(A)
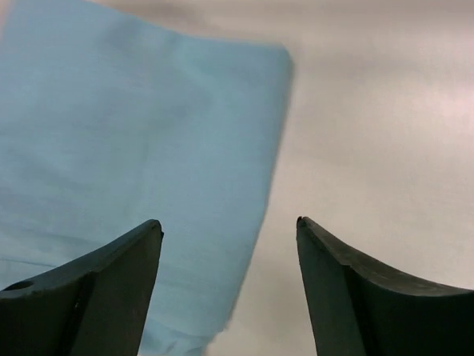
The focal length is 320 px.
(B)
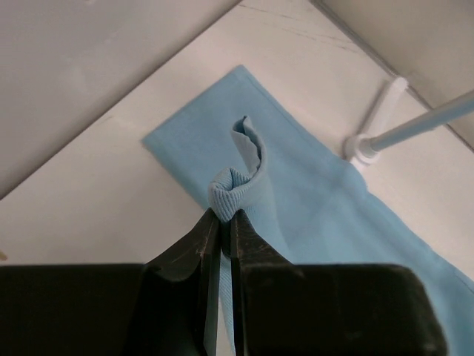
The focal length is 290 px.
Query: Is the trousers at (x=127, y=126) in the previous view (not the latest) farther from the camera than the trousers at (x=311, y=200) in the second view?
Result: nope
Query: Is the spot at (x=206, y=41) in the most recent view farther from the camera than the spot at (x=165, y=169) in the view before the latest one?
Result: yep
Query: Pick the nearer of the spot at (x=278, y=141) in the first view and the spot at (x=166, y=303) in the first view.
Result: the spot at (x=278, y=141) in the first view
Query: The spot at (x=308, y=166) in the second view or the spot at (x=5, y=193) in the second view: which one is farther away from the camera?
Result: the spot at (x=308, y=166) in the second view
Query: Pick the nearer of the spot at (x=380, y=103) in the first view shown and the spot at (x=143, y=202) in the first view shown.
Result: the spot at (x=380, y=103) in the first view shown
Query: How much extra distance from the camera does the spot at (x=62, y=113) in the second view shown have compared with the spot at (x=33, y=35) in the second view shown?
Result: approx. 11.5 cm
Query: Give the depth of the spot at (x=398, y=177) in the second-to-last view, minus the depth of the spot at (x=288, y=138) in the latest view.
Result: -23.8 cm
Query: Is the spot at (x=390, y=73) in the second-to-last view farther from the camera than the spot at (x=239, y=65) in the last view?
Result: nope
